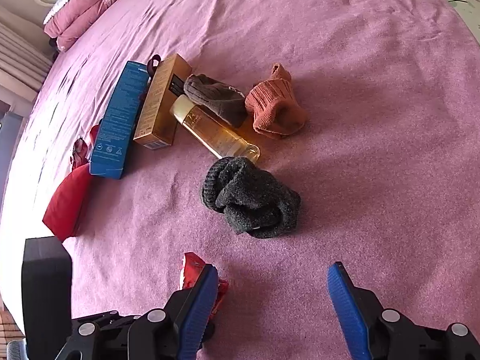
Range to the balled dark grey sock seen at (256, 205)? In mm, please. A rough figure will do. 169
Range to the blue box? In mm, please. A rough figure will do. 262
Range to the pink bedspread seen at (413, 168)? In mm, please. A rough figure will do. 173
